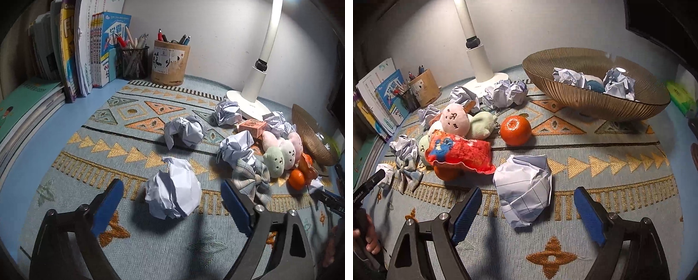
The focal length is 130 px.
what's the real distance the plain white wall at x=216, y=39 to the spot at x=259, y=143
Around 31.7 centimetres.
Compared with the plain white wall at x=216, y=39, is the patterned woven mat at x=138, y=112 closer to the camera?
Yes.
Estimate depth: the white desk lamp at x=257, y=71.
Around 25.9 centimetres.
